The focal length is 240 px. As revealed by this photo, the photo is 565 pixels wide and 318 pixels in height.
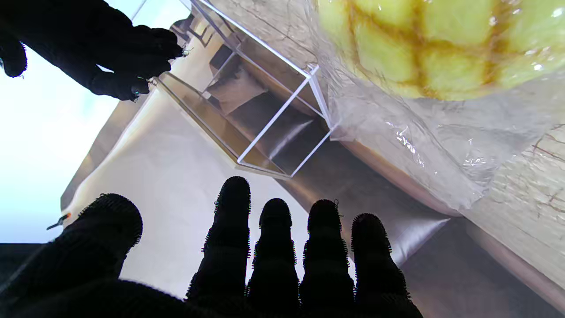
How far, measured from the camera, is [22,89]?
45.16 inches

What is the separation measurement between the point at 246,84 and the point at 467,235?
0.725 meters

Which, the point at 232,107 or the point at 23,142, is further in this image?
the point at 23,142

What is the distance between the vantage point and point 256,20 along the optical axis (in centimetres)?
37.7

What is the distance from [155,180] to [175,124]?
0.220 m

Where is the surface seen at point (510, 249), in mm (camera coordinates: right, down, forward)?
(410, 143, 414)

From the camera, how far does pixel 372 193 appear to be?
0.543m

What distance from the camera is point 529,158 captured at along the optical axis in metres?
0.174

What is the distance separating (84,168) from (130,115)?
1.050 feet

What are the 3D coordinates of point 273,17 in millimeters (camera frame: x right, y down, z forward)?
(-4, -196, 314)

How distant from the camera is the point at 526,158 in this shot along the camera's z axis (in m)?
0.176

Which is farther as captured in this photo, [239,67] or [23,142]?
[23,142]

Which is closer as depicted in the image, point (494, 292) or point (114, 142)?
point (494, 292)

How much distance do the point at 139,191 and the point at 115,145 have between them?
309 millimetres

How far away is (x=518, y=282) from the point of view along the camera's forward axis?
40.3 centimetres

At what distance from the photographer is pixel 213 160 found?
29.64 inches

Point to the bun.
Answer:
(441, 49)

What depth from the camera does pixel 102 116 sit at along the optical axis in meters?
1.426
